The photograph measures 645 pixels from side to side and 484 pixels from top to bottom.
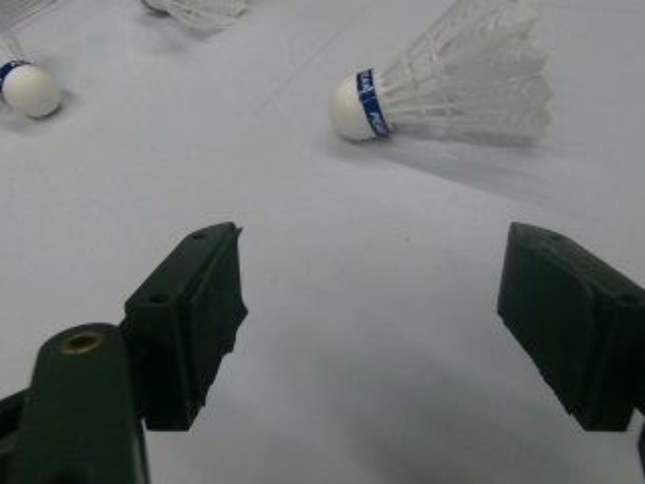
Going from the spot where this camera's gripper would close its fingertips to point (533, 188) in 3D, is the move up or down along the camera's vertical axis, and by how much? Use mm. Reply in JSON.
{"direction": "up", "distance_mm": 26}

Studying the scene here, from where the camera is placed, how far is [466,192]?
0.160 meters

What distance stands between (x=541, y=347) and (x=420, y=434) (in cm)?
4.6

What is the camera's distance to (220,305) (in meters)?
0.084

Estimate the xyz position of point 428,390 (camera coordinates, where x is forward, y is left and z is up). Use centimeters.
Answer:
(11.9, -2.9, -4.1)

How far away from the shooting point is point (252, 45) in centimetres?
25.6

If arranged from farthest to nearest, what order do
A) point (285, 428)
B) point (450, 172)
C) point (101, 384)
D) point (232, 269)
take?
point (450, 172)
point (285, 428)
point (232, 269)
point (101, 384)

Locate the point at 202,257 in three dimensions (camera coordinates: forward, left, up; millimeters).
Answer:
(82, 22, -3)

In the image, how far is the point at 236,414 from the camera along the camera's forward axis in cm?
12.4

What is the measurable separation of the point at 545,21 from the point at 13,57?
0.280m

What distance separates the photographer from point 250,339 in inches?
5.43

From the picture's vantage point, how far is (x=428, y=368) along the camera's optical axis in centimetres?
12.2

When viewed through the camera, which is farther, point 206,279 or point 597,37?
point 597,37

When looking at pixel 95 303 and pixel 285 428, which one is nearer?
pixel 285 428

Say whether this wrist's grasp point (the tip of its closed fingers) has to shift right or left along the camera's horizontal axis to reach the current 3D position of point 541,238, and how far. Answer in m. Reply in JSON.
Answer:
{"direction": "right", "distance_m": 0.031}

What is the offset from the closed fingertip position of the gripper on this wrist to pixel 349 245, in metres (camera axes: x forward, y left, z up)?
(0.042, 0.003, 0.005)

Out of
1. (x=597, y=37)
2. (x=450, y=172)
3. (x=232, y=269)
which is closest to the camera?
(x=232, y=269)

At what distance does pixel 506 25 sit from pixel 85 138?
0.200m

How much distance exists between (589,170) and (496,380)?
9.0 cm

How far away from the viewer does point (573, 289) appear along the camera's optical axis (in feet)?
0.237

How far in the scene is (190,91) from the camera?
236 mm

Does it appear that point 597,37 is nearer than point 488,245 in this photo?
No

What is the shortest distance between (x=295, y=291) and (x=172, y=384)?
78 mm

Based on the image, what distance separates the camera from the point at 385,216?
0.159 meters

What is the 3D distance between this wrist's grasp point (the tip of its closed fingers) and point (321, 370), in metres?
0.037

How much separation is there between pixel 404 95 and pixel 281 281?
82mm

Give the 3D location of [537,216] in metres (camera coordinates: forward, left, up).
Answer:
(0.148, -0.074, 0.009)
